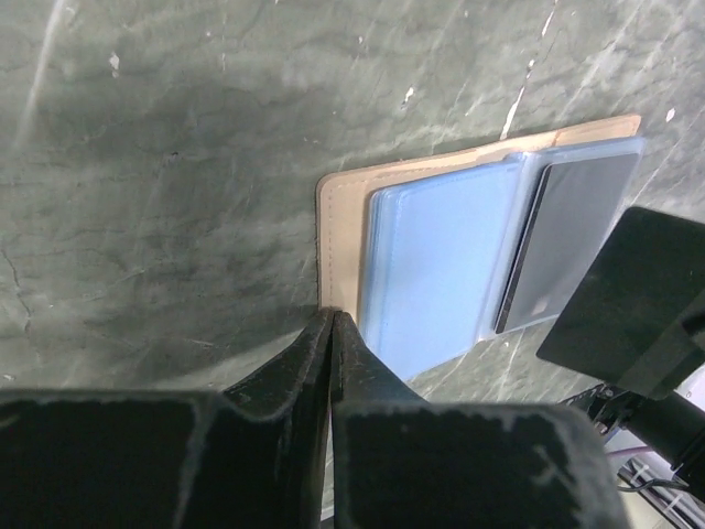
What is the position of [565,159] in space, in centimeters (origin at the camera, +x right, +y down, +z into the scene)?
(8.3, -4.2, 16.5)

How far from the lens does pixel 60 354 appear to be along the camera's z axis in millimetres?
111

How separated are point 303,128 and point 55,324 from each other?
0.080 meters

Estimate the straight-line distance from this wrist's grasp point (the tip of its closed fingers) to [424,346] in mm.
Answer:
48

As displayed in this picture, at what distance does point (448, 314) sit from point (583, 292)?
0.052m

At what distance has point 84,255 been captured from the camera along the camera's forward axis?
10.1 centimetres

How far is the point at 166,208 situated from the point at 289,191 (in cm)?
3.3

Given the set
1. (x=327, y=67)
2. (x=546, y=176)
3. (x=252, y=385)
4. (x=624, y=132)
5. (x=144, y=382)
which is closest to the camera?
(x=252, y=385)

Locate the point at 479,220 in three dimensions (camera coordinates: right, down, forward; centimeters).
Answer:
(4.8, -1.7, 16.1)

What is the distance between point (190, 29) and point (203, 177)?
0.108 ft

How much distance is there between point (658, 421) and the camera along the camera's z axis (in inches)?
16.79

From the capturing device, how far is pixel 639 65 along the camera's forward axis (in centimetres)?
17.7

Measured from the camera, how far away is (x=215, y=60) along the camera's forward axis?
9.5cm

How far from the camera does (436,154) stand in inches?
5.64

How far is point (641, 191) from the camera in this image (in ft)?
0.775

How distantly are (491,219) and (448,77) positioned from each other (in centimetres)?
5.7

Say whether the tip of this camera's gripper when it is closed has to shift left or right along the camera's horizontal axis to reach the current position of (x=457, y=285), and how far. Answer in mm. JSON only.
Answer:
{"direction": "right", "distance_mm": 42}

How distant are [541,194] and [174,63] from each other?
0.136 metres

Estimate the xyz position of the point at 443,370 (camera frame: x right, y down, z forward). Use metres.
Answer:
(0.047, 0.053, 0.222)

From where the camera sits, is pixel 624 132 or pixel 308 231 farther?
pixel 624 132

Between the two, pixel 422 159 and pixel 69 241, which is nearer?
pixel 69 241

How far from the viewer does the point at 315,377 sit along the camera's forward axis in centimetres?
8.8

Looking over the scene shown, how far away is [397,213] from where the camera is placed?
0.136m

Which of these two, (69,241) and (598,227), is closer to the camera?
(69,241)

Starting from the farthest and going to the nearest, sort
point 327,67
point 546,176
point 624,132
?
point 624,132 → point 546,176 → point 327,67

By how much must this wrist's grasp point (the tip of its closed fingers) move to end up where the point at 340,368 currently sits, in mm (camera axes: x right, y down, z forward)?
(-3, 3, -57)

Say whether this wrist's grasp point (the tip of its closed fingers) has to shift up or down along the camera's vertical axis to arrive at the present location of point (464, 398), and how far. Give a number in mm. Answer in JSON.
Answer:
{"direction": "down", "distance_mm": 58}
